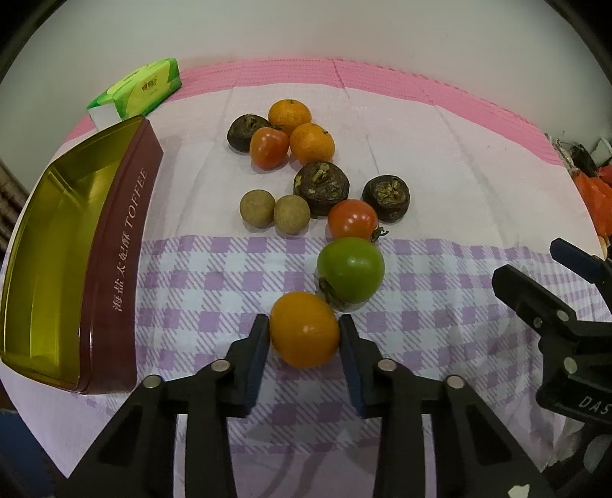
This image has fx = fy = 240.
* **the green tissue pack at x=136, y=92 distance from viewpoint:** 7.6 inches
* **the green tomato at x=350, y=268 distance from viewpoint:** 4.6 inches
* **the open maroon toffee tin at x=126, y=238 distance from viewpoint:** 5.1 inches
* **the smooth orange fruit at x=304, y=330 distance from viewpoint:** 4.1 inches
